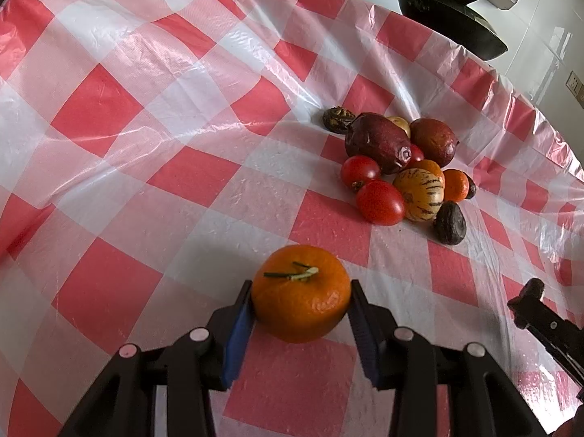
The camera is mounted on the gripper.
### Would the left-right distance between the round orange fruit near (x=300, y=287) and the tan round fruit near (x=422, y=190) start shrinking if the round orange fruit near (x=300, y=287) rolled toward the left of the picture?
No

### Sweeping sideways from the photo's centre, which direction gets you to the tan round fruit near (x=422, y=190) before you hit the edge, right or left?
Right

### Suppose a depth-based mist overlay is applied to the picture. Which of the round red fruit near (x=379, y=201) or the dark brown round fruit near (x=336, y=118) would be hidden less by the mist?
The round red fruit

